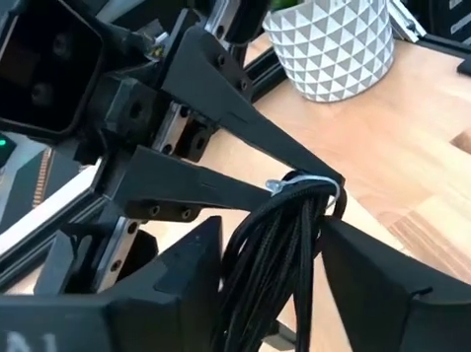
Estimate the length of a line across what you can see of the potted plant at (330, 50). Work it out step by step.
True size ≈ 13.7 cm
Opposite edges: (274, 50), (393, 50)
Size in pixels = 393 - 274 = 119 px
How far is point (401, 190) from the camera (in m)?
0.281
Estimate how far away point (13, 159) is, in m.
4.021
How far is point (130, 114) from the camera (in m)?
0.124
